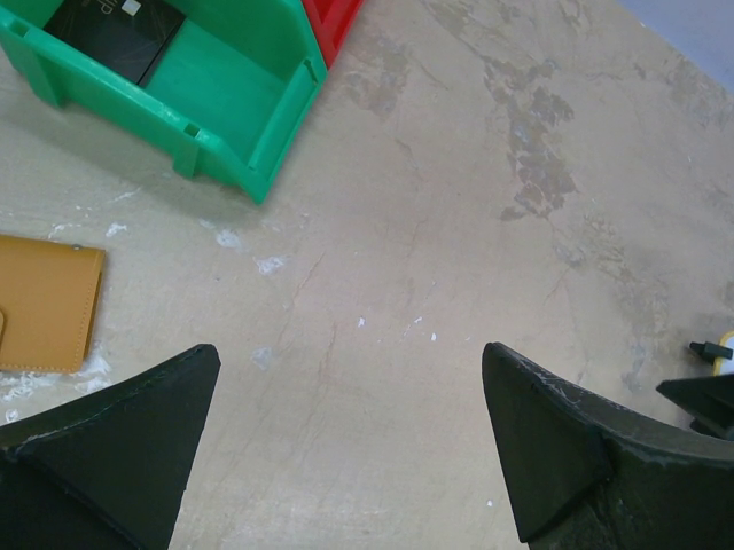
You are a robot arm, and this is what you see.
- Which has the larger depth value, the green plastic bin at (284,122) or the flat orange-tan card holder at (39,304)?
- The green plastic bin
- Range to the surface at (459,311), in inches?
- 16 in
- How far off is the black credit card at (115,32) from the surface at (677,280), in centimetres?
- 64 cm
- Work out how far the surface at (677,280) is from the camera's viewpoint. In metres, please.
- 0.56 m
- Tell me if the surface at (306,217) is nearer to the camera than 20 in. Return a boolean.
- True
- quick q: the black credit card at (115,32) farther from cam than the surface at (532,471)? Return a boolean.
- True
